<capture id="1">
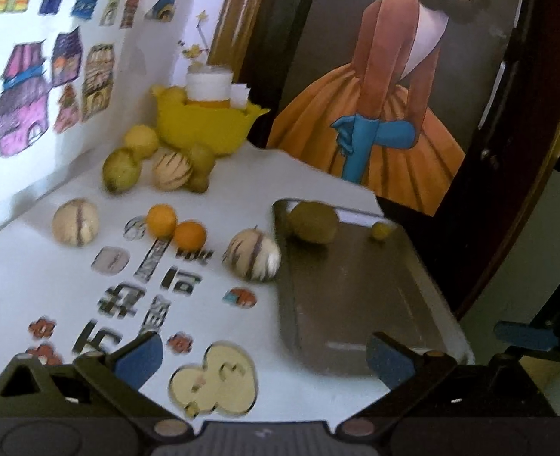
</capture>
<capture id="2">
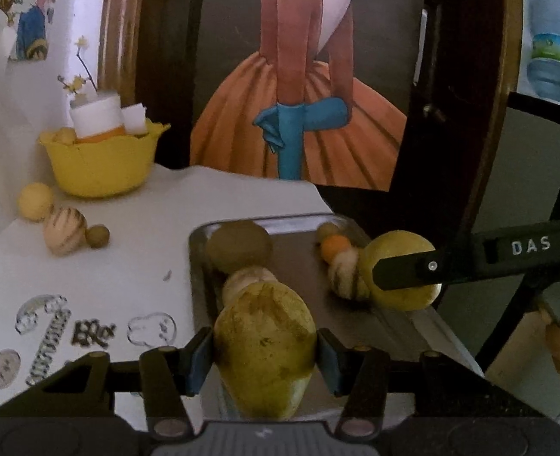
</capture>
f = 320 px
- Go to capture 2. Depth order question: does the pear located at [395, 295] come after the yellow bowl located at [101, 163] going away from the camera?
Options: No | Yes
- No
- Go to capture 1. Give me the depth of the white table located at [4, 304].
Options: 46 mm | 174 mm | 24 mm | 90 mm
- 174 mm
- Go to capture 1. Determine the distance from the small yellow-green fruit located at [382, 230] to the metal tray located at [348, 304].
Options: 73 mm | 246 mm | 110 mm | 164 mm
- 164 mm
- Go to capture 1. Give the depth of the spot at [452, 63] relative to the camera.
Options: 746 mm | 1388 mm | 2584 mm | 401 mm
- 746 mm
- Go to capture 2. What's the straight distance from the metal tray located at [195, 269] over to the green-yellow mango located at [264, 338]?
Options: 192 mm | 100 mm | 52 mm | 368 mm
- 192 mm
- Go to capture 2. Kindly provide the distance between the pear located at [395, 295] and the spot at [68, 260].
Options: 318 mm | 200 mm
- 318 mm
